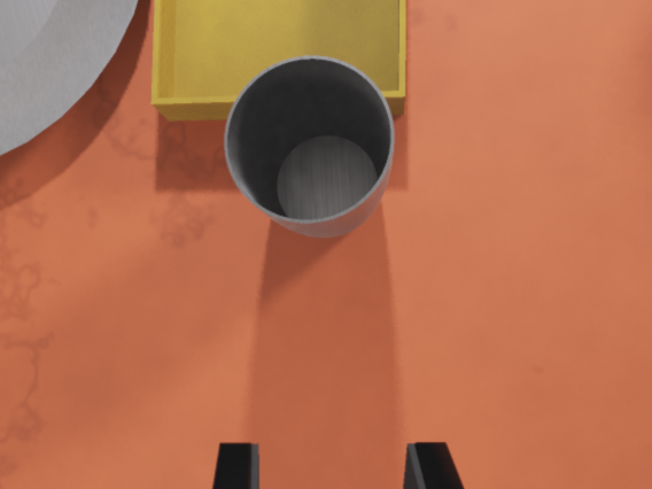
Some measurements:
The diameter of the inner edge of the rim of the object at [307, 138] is 6 cm.
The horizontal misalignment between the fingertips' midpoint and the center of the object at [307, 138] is 10 cm.
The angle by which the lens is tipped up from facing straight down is 7 degrees.
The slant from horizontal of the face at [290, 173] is 0 degrees.
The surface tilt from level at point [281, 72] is 90 degrees.
